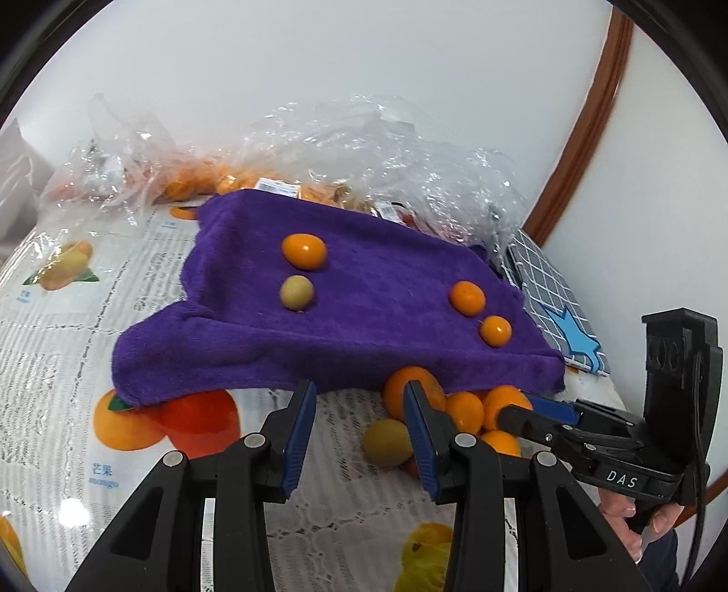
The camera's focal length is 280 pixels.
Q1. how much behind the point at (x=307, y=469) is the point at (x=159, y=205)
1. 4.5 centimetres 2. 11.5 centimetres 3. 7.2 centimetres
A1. 2

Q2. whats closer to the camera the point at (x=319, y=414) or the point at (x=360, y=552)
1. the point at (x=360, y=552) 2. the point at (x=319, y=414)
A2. 1

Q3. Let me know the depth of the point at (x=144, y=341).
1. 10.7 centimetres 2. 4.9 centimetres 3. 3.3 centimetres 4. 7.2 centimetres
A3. 1

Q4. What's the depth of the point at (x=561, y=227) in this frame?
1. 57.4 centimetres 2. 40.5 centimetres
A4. 1

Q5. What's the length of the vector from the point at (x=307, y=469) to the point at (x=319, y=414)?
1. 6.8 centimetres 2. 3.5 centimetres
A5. 2

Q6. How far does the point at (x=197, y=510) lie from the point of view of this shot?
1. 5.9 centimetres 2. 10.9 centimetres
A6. 1

